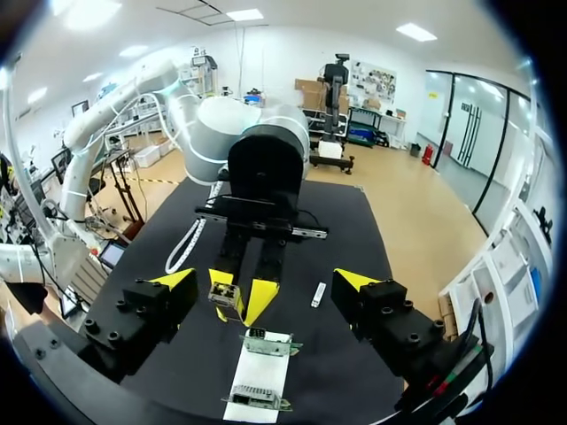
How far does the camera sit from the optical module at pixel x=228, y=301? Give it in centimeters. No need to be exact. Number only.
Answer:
8
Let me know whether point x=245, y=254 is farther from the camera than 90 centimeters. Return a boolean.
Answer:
false
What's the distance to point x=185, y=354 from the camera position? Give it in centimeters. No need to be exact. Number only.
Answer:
22
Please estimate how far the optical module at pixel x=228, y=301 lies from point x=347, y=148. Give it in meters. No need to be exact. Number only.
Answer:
3.49
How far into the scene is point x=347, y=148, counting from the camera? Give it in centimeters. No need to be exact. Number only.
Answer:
308
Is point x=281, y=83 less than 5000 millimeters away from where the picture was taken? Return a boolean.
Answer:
true
